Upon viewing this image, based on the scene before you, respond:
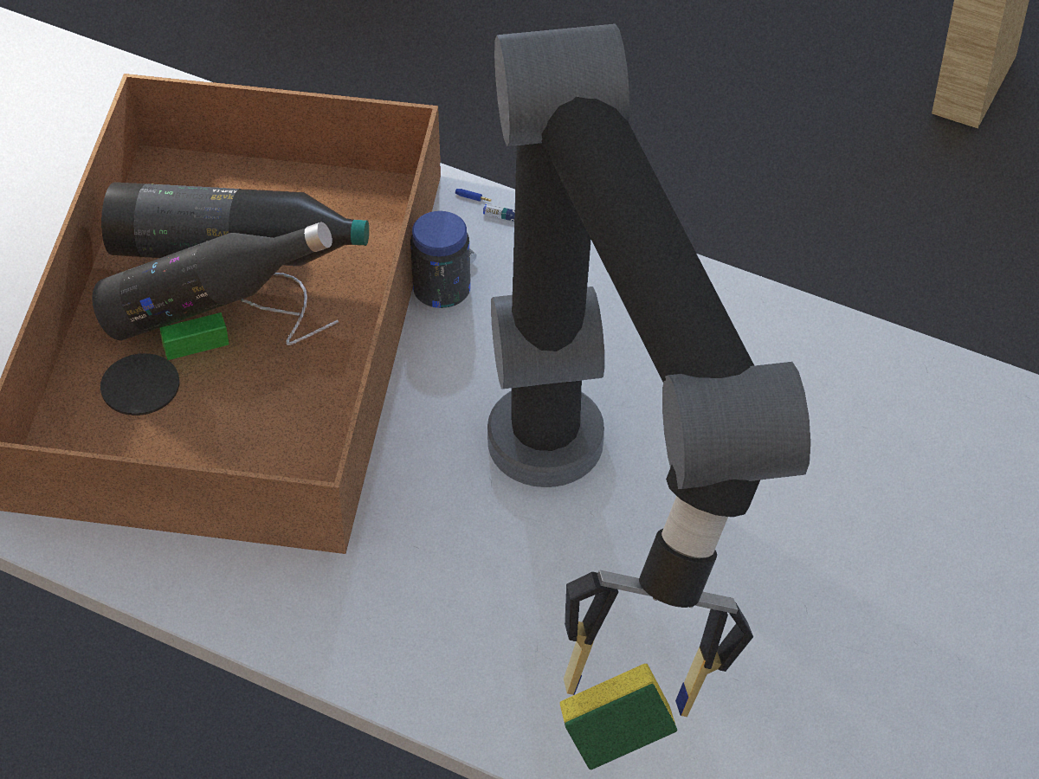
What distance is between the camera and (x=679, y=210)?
3.551 meters

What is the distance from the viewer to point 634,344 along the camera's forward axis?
2555 mm

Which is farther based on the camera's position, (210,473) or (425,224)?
(425,224)

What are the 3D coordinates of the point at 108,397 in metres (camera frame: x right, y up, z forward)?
(-0.478, -0.010, 2.493)

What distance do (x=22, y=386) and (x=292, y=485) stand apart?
1.208 feet

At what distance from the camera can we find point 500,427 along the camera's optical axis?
242.9cm

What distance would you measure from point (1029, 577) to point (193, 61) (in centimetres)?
200.1

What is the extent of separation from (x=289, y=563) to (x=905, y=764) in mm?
693

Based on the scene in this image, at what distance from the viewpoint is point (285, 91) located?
2665mm

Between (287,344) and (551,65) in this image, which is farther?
(287,344)

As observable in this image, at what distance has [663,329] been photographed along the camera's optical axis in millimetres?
1862

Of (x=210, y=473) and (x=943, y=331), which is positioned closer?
(x=210, y=473)

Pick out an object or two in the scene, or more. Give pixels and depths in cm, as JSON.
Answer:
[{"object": "coaster", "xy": [139, 384], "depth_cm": 250.6}]

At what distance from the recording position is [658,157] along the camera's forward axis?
363.2 centimetres

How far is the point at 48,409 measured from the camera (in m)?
2.487

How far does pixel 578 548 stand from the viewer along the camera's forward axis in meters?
2.363

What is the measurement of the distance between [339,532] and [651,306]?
60.0cm

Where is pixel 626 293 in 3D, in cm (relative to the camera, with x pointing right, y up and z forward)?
(9.4, 8.4, 188.9)
